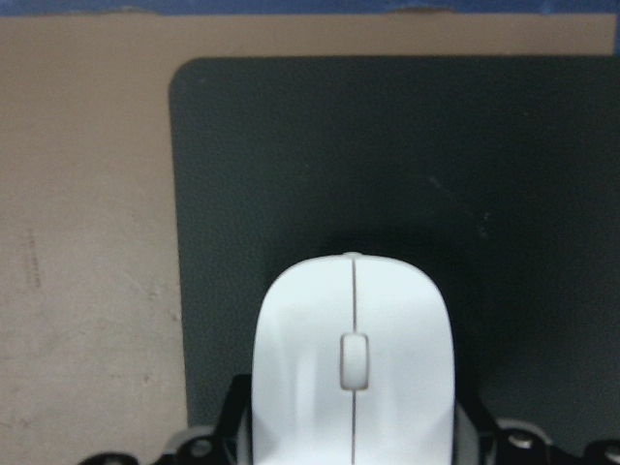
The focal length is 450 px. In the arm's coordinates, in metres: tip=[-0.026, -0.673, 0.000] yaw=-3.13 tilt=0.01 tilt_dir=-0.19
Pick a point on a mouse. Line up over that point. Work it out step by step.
Mouse: at (354, 358)
Going straight down, the gripper lands at: (345, 394)
Error right in the image ≈ 0.001 m
Error up in the image ≈ 0.025 m
Image right, in the arm's axes = (cos(yaw), sin(yaw)) = (cos(-3.13), sin(-3.13)) = (-1.000, -0.012)
Image up, in the arm's axes = (-sin(yaw), cos(yaw)) = (0.012, -1.000)
Move = error right · image right + error up · image up = 0.001 · (-1.000, -0.012) + 0.025 · (0.012, -1.000) = (-0.001, -0.025) m
New position = tip + move = (-0.026, -0.673) + (-0.001, -0.025) = (-0.027, -0.698) m
Length of the move = √((-0.001)² + (-0.025)²) = 0.025 m
Lined up before moving (within 0.02 m)? 0.025 ≥ 0.02, so no
